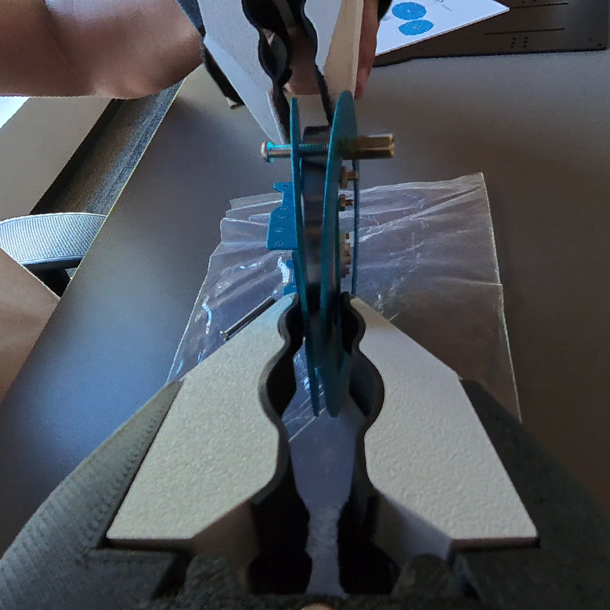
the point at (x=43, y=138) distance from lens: 194.3 cm.
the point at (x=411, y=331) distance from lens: 21.3 cm.
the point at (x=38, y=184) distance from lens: 189.0 cm.
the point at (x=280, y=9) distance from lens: 21.8 cm.
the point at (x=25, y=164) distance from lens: 184.5 cm.
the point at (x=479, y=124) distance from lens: 31.8 cm.
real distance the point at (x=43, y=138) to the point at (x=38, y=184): 21.1 cm.
